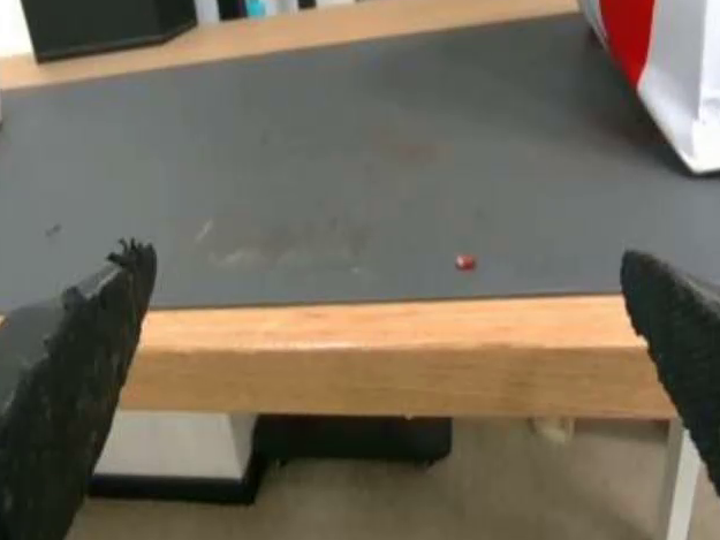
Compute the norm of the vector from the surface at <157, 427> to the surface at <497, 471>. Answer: 73.8 cm
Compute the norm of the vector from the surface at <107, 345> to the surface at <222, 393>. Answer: 14.2 cm
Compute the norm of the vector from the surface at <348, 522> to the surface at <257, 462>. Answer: 24.6 cm
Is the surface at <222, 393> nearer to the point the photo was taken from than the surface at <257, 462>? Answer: yes
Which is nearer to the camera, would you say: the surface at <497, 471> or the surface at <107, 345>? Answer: the surface at <107, 345>
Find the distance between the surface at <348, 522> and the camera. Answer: 115.3 cm
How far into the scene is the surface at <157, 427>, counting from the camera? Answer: 122.4 cm
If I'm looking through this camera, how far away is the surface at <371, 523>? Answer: 114.6 cm
